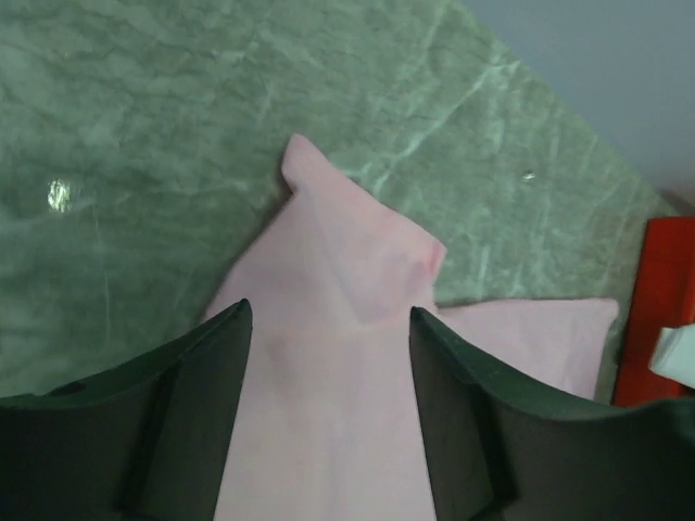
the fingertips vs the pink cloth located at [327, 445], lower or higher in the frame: higher
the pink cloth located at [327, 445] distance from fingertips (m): 0.181
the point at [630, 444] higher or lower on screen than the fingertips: lower
